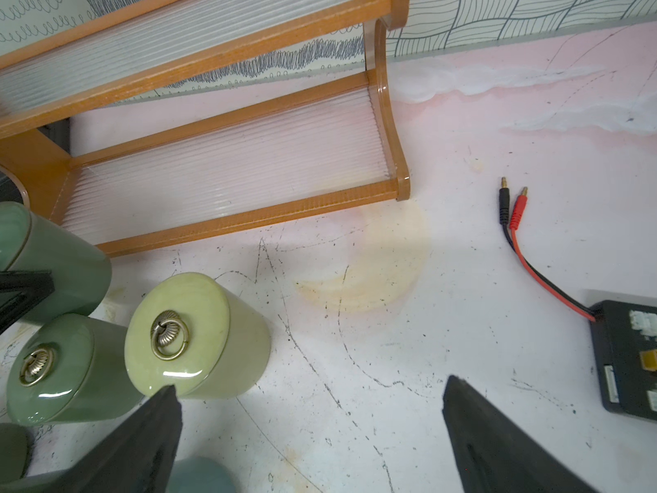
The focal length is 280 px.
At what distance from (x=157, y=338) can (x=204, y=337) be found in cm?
3.0

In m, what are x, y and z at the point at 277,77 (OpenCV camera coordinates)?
(-0.087, -0.265, 0.453)

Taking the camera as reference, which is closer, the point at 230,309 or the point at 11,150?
the point at 230,309

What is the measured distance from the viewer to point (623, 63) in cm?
31.9

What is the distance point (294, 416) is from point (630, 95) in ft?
1.433

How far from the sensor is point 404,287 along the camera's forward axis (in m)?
0.257

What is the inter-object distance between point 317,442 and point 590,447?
18.0 cm

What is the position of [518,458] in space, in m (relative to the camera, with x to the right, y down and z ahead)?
(0.042, 0.044, 0.065)

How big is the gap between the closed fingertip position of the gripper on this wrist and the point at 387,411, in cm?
15.0

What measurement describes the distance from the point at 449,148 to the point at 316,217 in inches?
6.39

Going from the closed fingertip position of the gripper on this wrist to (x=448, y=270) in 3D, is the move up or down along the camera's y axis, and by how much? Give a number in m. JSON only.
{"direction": "up", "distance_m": 0.029}

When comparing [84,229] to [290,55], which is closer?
[84,229]

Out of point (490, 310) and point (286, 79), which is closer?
point (490, 310)

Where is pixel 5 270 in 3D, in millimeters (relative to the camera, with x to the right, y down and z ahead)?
(-229, 16, 179)

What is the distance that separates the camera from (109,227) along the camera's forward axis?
35.6 cm

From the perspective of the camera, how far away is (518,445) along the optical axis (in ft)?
0.224

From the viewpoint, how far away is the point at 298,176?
1.083 feet

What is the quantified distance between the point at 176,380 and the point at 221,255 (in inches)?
6.19

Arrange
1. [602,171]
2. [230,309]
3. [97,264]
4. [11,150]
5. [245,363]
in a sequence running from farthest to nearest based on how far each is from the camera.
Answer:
1. [11,150]
2. [602,171]
3. [97,264]
4. [245,363]
5. [230,309]

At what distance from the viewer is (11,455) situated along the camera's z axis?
242 millimetres

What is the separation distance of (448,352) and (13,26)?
0.776 meters

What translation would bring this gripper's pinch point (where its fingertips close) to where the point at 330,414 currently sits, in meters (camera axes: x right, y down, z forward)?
(0.007, 0.076, 0.128)

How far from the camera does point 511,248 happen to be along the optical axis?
0.255 m

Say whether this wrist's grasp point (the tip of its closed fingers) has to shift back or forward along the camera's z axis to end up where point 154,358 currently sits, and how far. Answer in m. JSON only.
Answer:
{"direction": "forward", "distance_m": 0.076}

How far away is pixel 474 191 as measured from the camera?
0.284 meters

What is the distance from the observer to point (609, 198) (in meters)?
0.259

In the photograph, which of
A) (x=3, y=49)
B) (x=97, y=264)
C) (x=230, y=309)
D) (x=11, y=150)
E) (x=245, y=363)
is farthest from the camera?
(x=3, y=49)
